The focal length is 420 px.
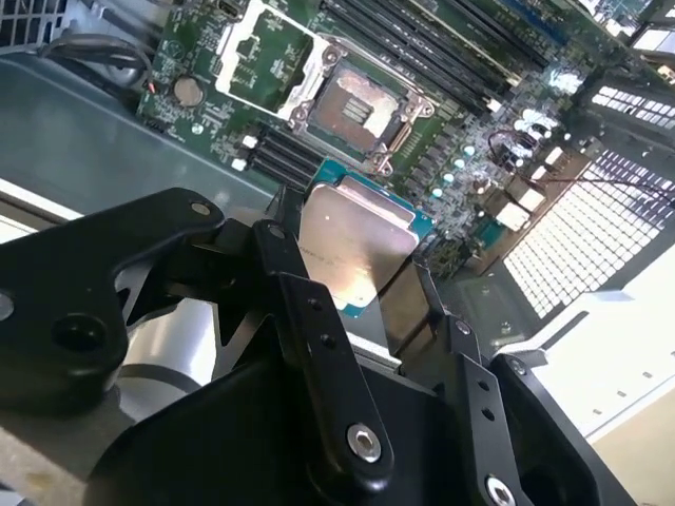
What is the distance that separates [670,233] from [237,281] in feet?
0.760

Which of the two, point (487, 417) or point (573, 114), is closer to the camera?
point (487, 417)

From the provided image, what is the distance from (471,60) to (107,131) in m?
0.262

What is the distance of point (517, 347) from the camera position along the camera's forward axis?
10.52 inches

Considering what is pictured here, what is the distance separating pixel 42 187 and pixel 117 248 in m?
0.165

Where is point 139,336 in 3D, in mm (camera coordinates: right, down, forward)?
(-179, 77, 377)

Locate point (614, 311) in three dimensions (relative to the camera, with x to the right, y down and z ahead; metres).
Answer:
(0.165, 0.035, 0.246)

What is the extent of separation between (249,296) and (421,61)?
0.260m

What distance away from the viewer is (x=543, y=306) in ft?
0.940

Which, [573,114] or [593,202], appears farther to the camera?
[573,114]

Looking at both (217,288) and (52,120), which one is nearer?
(217,288)

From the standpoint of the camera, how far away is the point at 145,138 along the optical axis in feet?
1.012

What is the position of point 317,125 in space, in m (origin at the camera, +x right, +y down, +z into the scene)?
(-0.014, -0.097, 0.320)

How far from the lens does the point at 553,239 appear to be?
1.000ft

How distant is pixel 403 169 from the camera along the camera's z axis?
13.43 inches

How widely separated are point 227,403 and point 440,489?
38 mm

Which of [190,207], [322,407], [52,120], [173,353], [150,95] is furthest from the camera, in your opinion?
[173,353]

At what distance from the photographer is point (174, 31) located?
288mm

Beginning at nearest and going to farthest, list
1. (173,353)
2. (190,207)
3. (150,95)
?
1. (190,207)
2. (150,95)
3. (173,353)

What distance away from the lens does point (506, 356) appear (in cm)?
11.4

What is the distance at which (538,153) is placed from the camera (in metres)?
0.329

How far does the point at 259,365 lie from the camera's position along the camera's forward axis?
7.8 centimetres

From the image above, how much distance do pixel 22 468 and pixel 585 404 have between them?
0.631 m
